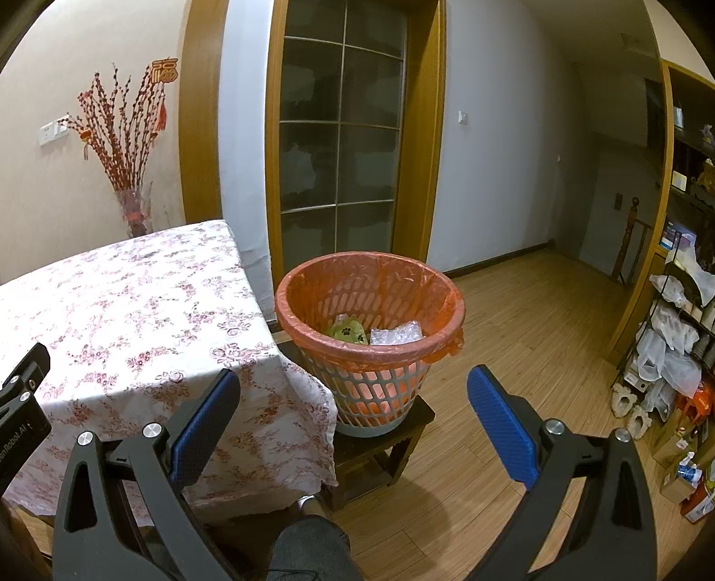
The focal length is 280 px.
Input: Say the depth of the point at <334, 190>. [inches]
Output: 62.4 in
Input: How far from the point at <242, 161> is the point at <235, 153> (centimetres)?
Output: 4.4 cm
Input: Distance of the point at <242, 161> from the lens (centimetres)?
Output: 98.4 cm
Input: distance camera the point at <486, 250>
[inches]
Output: 89.4 in
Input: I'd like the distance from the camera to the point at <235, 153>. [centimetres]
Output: 95.5 cm
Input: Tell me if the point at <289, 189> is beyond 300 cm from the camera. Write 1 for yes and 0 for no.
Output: 0
